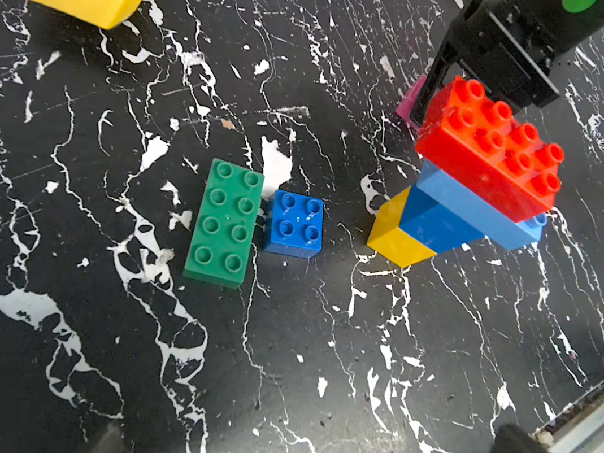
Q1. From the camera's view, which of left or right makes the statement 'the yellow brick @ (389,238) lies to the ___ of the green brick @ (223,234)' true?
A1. right

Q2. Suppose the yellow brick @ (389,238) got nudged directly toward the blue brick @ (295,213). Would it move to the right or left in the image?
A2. left

